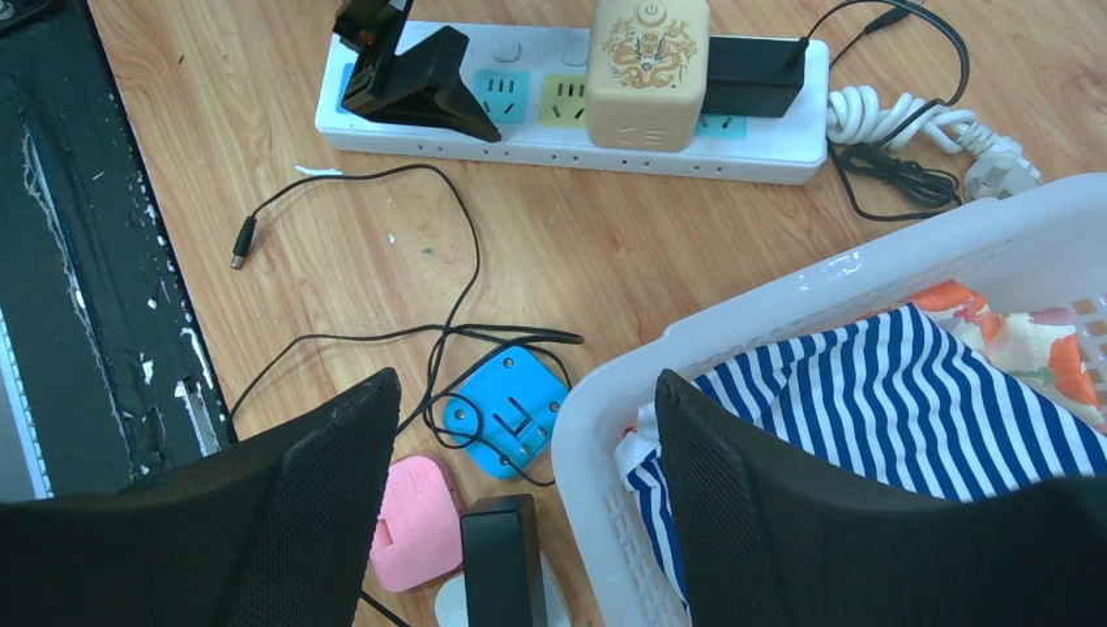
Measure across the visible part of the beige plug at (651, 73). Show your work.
Physical size: about 5.5 cm
Opposite edges: (588, 71), (707, 76)
Size in the image = sqrt((707 - 588)^2 + (76 - 71)^2) = 119 px
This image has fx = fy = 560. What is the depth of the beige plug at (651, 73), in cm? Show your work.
Distance from the camera = focal length * physical size / size in the image = 560 * 5.5 / 119 = 25.9 cm
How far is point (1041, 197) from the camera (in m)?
0.219
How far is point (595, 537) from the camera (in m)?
0.215
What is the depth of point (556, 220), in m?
0.348
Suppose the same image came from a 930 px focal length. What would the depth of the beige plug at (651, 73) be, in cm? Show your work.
Distance from the camera = focal length * physical size / size in the image = 930 * 5.5 / 119 = 43.0 cm
